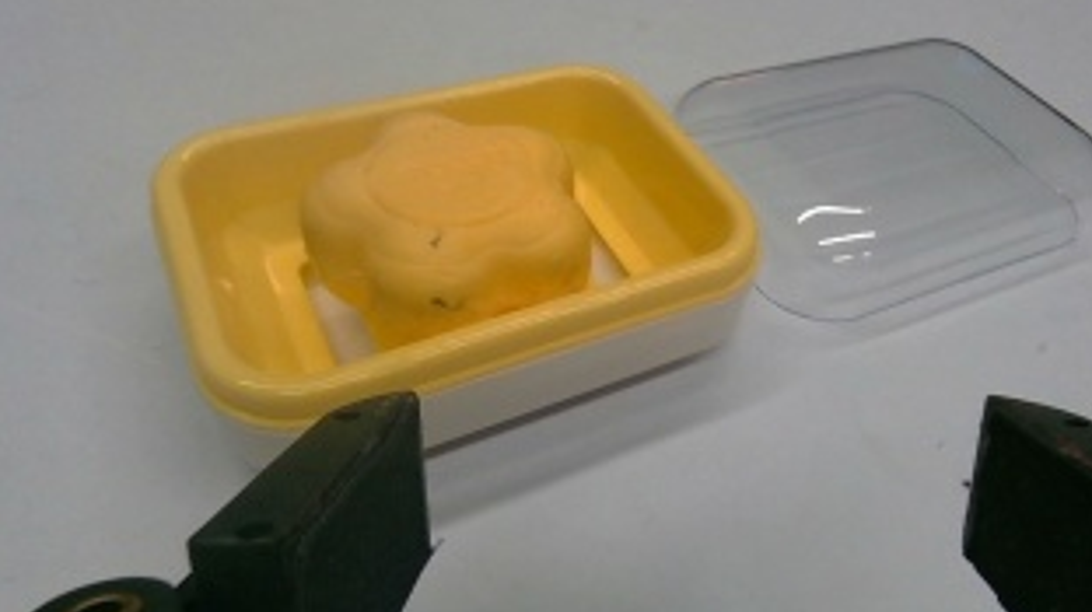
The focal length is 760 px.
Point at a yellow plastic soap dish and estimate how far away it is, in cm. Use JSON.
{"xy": [582, 351], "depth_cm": 16.7}
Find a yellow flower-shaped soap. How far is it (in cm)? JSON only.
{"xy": [446, 222], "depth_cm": 15.9}
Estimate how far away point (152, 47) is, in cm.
26.6
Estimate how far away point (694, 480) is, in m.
0.18
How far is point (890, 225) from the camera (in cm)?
24.7
